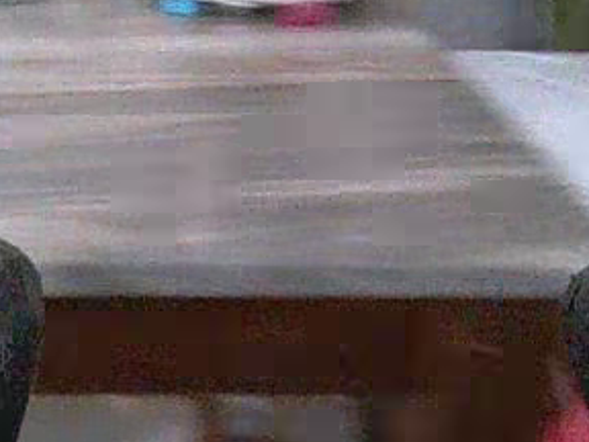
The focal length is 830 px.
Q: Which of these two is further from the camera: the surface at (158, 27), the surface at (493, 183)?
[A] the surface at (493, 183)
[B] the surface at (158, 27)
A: B
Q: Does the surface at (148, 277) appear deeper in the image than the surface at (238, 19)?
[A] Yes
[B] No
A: B
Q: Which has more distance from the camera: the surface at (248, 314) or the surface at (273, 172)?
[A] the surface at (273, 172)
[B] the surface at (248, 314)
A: A
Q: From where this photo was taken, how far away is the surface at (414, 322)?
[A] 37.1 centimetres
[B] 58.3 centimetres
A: A
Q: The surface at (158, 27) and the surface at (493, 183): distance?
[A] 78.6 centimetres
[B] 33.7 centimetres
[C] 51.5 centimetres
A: B
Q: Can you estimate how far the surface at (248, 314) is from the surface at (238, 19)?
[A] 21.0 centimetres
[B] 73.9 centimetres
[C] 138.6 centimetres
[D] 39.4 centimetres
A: D
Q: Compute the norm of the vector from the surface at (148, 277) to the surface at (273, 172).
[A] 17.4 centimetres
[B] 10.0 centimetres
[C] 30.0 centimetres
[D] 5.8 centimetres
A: B
